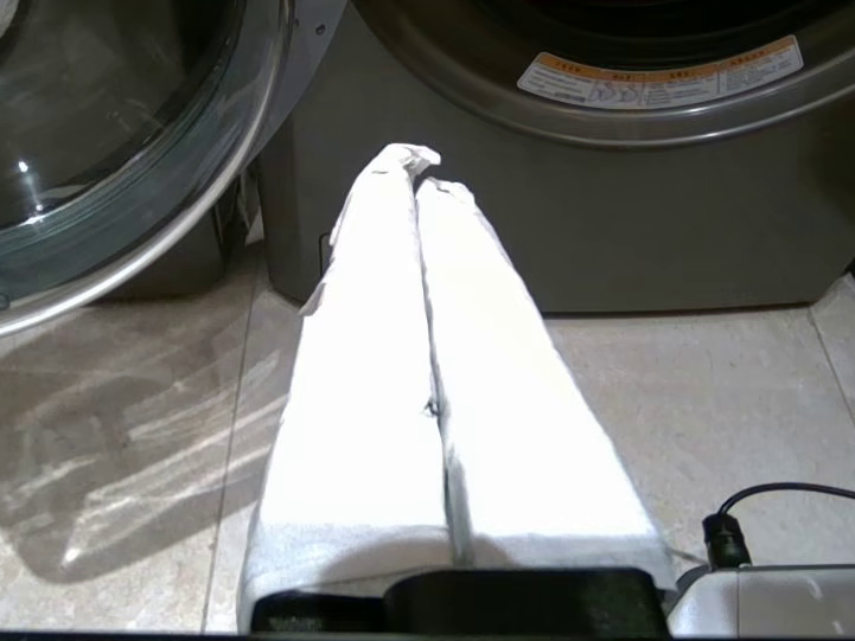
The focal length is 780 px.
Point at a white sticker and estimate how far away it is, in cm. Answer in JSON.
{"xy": [575, 84], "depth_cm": 66.4}
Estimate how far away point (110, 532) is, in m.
0.737
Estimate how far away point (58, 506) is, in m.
0.752
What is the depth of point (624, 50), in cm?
65.4
